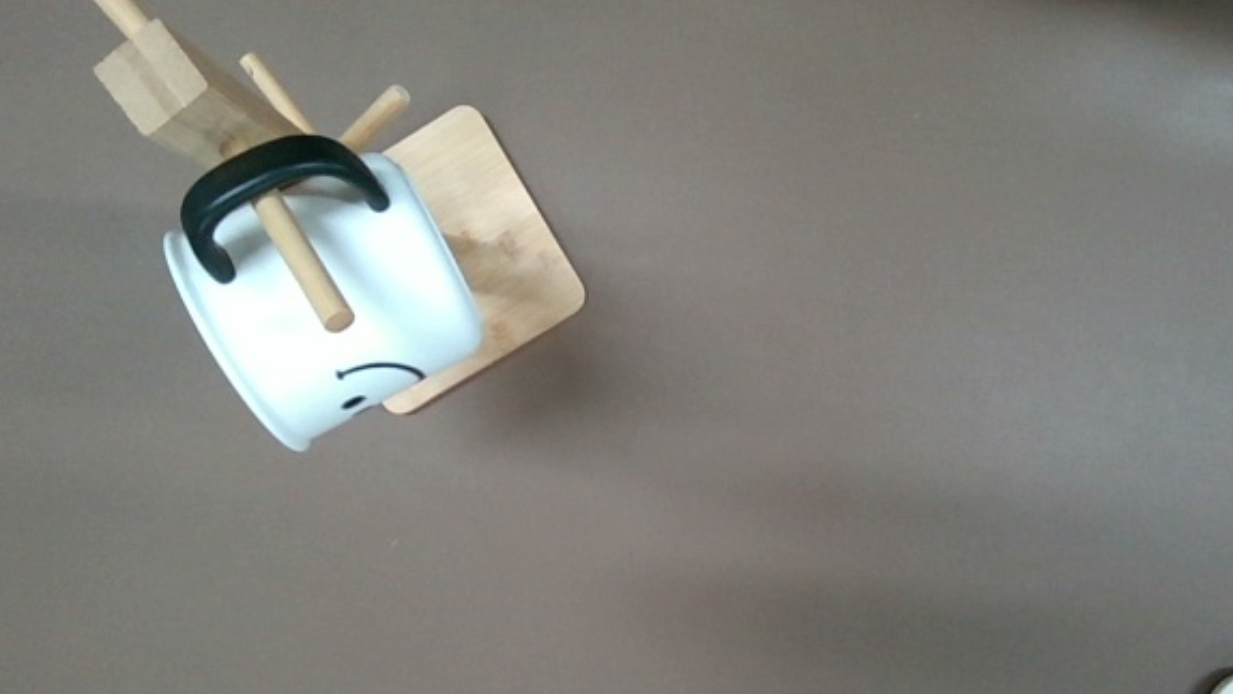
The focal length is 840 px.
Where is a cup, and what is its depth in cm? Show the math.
Location: (303, 379)
Edges: (246, 153), (385, 398)
Apparent size = sqrt((385 - 246)**2 + (398 - 153)**2) = 282 px
True size ~ 9.7 cm
Distance = focal length * true size / apparent size = 840 * 9.7 / 282 = 28.9 cm
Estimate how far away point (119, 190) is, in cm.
58.4
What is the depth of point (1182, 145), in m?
0.58
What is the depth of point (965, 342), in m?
0.59
